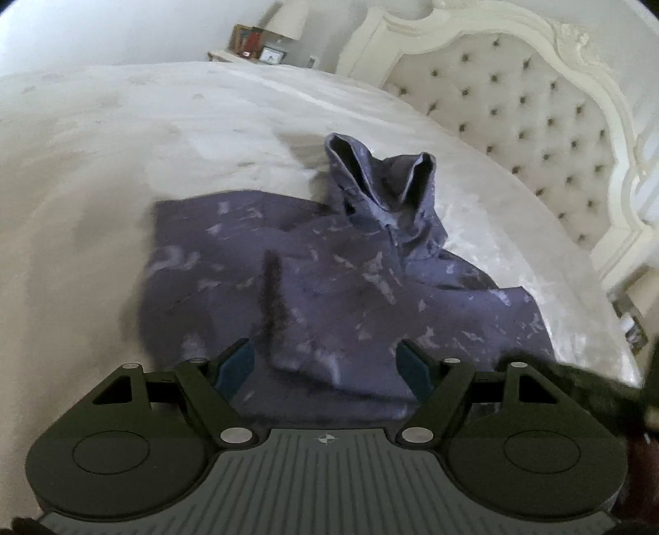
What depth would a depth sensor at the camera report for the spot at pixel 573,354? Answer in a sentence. The depth is 44.6 centimetres.
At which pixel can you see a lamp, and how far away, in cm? 288,20, 112.9 centimetres
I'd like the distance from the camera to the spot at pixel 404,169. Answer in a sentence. The depth is 44.1 centimetres.
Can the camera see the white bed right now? Yes.
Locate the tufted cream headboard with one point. 527,136
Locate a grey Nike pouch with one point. I don't see the grey Nike pouch anywhere in the frame.
